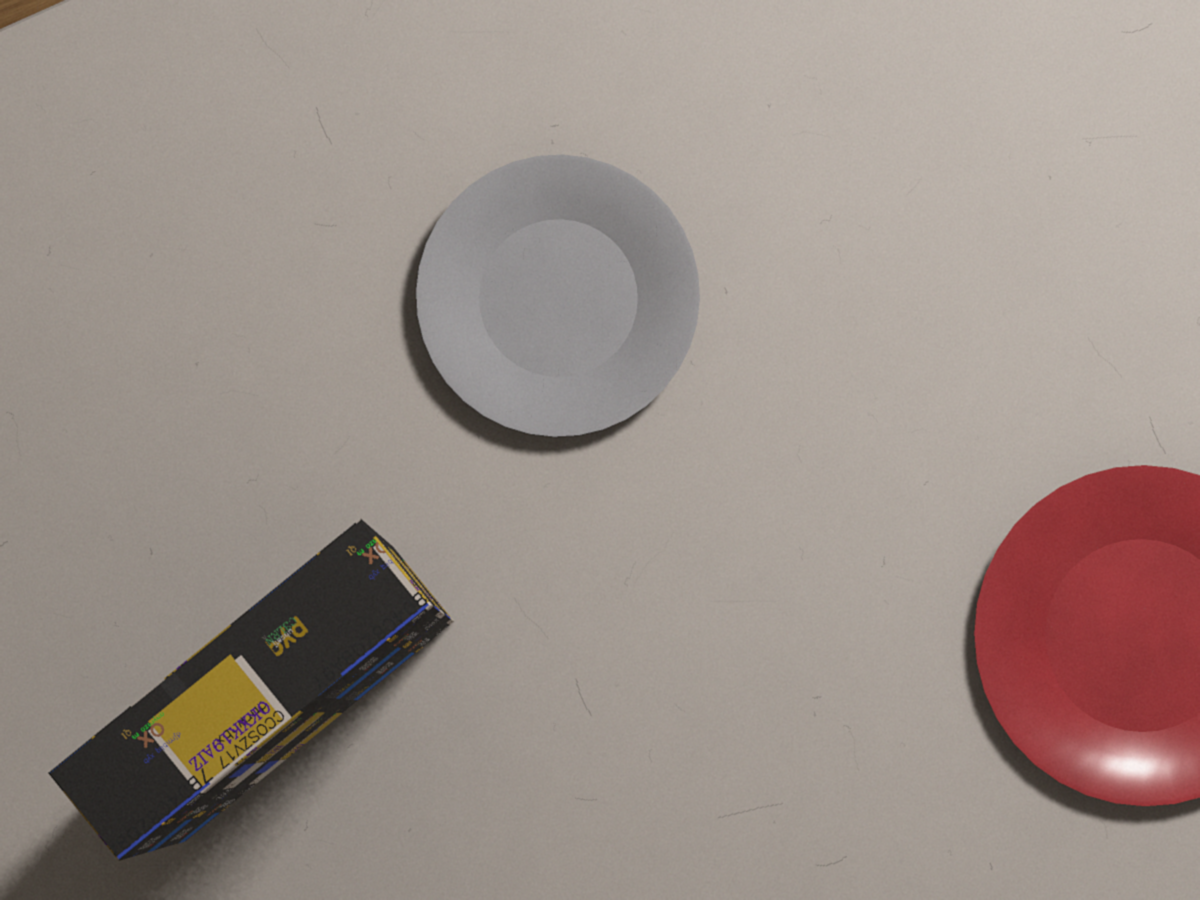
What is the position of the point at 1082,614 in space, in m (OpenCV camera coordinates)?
(0.275, 0.094, 2.054)

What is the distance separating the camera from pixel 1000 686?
80.35 inches

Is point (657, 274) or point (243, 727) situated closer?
point (243, 727)

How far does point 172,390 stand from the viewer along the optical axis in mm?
2067

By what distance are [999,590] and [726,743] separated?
17.8 cm

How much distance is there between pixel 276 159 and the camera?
2.077 meters

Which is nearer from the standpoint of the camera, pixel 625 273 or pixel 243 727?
pixel 243 727

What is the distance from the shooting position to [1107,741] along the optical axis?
204.5cm

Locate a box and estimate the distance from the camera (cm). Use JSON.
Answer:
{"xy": [252, 695], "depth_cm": 176.4}

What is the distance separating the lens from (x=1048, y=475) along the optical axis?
206.4cm

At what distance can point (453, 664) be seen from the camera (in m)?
2.056

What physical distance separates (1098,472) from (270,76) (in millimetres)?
526

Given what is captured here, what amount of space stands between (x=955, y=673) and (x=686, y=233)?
11.62 inches

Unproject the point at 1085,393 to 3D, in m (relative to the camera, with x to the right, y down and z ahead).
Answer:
(0.278, -0.032, 2.068)

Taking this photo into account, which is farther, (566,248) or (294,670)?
(566,248)

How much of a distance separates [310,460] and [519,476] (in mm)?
120

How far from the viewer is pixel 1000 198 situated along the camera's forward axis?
2.076 meters

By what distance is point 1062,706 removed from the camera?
2048 mm
